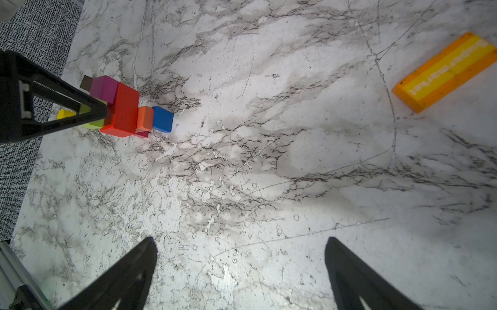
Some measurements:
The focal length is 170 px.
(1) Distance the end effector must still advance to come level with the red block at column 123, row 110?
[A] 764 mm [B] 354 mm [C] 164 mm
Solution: C
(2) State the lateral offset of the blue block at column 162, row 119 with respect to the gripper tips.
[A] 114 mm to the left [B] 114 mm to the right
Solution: A
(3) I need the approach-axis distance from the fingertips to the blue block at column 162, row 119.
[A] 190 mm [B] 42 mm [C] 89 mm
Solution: A
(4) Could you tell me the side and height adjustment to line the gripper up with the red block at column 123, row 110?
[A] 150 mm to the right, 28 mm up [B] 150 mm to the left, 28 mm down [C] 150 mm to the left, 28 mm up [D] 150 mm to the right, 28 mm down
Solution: C
